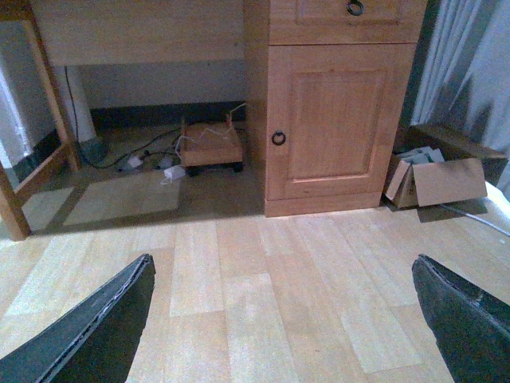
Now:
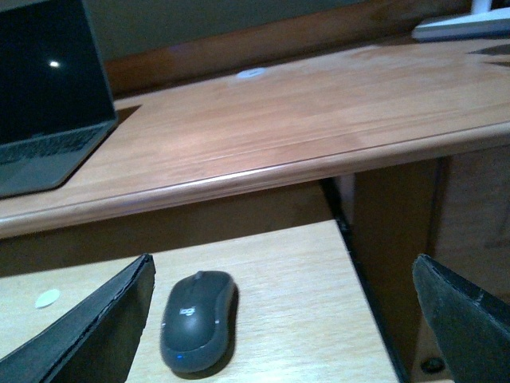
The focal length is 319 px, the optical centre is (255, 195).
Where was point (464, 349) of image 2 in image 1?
on the gripper
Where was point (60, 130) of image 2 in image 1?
out of view
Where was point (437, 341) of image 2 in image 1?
on the gripper
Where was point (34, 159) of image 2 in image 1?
out of view
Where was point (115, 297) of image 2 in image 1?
on the gripper
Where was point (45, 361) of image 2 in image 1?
on the gripper
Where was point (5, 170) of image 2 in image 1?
out of view
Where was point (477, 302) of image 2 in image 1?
on the gripper
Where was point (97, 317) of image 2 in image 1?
on the gripper
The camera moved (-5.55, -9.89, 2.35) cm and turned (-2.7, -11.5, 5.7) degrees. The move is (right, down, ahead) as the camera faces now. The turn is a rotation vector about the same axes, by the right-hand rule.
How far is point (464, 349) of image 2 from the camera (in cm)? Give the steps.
Same point in image 1: it moves with the camera, so can't triangulate
Estimated depth ≈ 7.9 cm
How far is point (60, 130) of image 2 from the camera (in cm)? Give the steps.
Same point in image 1: out of view, so can't triangulate
Estimated depth ≈ 54.0 cm
